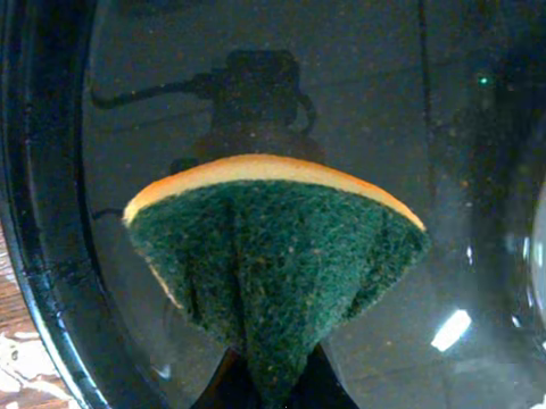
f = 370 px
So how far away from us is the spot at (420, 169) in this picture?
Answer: The camera is 125 millimetres from the spot at (420, 169).
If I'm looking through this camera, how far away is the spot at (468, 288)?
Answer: Its depth is about 139 millimetres.
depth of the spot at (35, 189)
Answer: Approximately 103 millimetres.
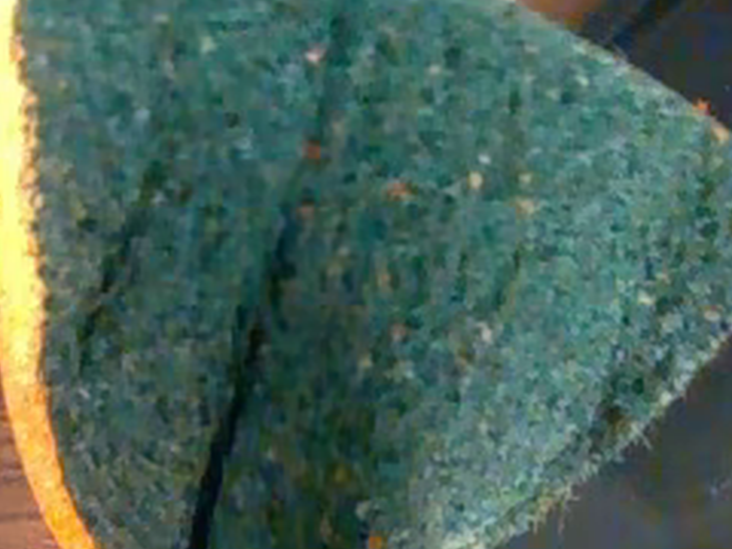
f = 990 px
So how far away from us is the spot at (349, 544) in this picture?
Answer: The camera is 69 millimetres from the spot at (349, 544).
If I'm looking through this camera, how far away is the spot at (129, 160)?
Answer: Its depth is about 68 millimetres.
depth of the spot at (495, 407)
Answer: Approximately 74 millimetres.
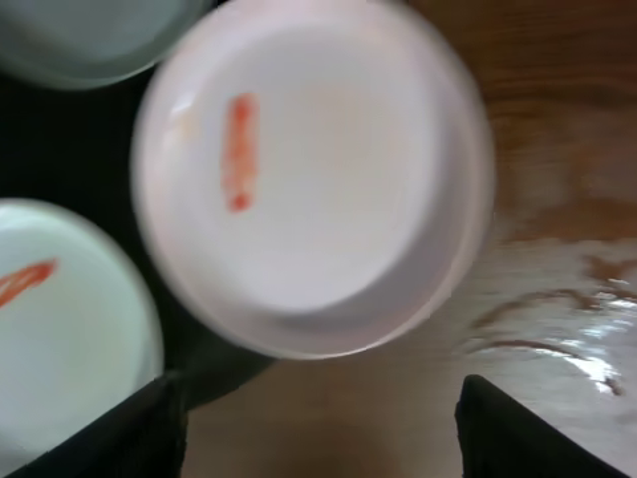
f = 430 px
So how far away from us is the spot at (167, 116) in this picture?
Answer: The camera is 241 millimetres from the spot at (167, 116).
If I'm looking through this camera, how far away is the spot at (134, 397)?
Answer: Its depth is about 79 millimetres.
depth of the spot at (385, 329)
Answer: Approximately 234 millimetres.
